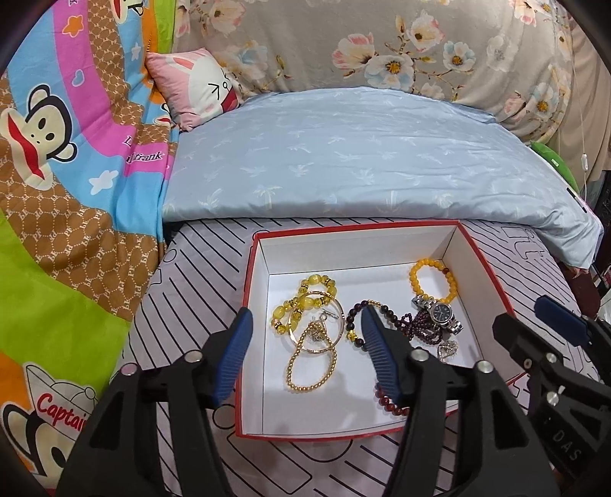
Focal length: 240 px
If I'm looking through this camera, how far away is the light blue pillow at pixel (362, 161) in inches? 15.4
Find the distance between the pink rabbit cushion at pixel (195, 87) and the camera. Report lengths in inches. 23.4
Give me the range from the camera to the spot at (171, 86). Report lengths in inches. 21.6
Along the viewing direction, how far away is the silver watch at pixel (438, 314) in inches? 7.8
What depth does the camera see the spot at (314, 160) at in inches? 15.7
For this image, is the camera closer to the spot at (198, 163) or not, when compared with the spot at (359, 181)? True or false? False.
what's the real distance the silver watch at pixel (438, 314) to the spot at (314, 160)
Report lengths in inches. 12.6
Which is the more faraway one, the spot at (422, 84) or the spot at (139, 190)? spot at (422, 84)
